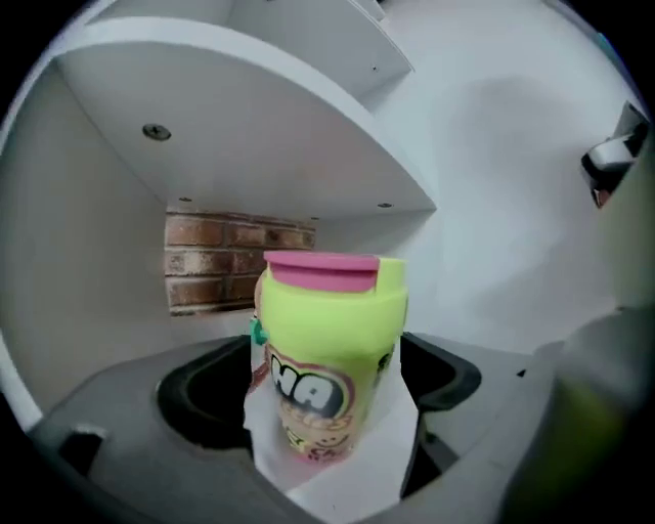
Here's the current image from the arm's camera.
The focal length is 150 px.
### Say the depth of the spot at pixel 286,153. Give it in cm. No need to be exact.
approximately 8 cm

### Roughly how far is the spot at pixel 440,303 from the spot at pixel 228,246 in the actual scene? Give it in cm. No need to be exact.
approximately 37 cm

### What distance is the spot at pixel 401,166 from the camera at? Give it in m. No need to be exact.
approximately 0.08 m

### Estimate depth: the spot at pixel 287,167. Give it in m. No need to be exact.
approximately 0.09 m

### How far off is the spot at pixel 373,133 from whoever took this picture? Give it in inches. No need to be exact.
approximately 2 in

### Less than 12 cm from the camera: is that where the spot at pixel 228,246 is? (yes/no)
no

